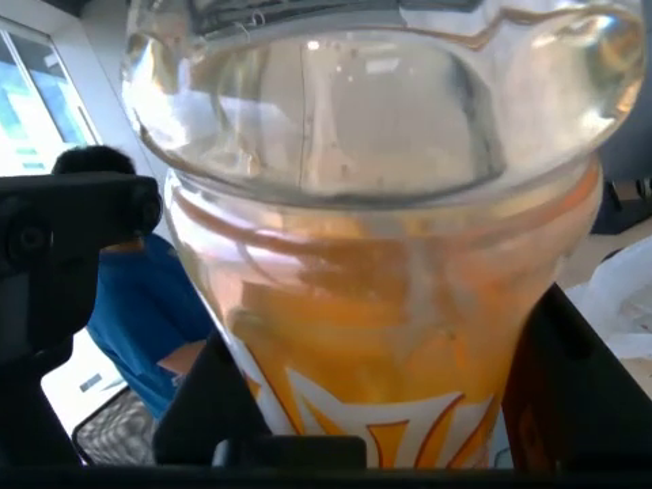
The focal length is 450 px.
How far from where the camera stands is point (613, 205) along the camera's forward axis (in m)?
1.07

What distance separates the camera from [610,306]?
638mm

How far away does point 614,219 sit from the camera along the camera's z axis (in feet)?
3.41

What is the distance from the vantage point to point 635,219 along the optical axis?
3.270ft

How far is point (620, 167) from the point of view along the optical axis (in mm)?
939

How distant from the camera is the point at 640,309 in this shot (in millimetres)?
610

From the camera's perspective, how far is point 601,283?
0.67m

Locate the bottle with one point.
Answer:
(386,162)
